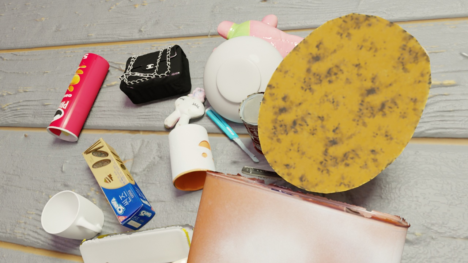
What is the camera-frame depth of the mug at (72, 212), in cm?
64.5
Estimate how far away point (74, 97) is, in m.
0.796
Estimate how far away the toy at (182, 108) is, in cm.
74.0
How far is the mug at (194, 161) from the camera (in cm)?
65.1
